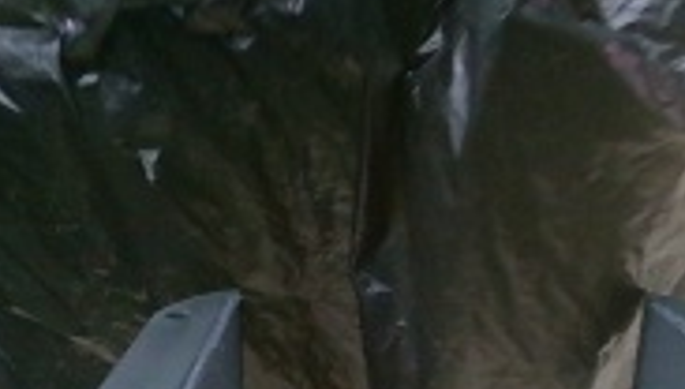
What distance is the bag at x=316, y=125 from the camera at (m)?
It's 0.086 m away.

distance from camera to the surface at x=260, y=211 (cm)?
The surface at x=260, y=211 sits about 9.1 cm away.

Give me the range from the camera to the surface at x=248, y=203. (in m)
Around 0.091 m.

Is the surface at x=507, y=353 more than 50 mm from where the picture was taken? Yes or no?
yes

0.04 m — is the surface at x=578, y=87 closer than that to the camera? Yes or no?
no

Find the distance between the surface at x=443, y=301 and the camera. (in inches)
About 3.4 in.

